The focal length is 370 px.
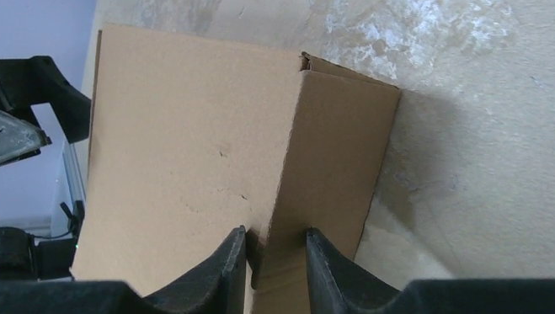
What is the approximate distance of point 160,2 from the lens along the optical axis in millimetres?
382

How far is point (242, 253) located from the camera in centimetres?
10.6

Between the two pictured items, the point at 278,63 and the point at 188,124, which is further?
the point at 188,124

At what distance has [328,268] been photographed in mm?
93

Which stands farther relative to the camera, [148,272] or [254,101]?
[148,272]

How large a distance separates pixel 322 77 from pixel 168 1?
11.67 inches

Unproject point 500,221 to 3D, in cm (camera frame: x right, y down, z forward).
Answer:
(8.1, 2.4, 13.1)

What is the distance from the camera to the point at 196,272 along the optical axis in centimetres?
9.2

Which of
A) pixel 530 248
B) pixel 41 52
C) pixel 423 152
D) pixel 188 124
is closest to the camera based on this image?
pixel 530 248

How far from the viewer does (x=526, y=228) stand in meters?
0.124

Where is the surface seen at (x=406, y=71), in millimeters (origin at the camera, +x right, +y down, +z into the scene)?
(57, -38, 161)

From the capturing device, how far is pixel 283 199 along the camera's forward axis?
5.24 inches

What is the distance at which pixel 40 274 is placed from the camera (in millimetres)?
544

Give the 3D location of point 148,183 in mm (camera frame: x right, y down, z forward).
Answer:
(-77, 16, 220)

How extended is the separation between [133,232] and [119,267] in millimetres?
37

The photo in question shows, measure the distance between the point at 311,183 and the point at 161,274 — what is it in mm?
111

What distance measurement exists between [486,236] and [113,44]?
27.6 cm

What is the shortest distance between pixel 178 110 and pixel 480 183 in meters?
0.145

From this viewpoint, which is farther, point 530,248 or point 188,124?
point 188,124

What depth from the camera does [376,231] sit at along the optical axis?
17.2 centimetres

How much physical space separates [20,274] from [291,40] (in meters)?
0.532

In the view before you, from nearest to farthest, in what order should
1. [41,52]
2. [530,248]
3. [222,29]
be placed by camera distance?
[530,248], [222,29], [41,52]

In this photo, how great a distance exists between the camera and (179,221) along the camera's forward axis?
0.612 feet
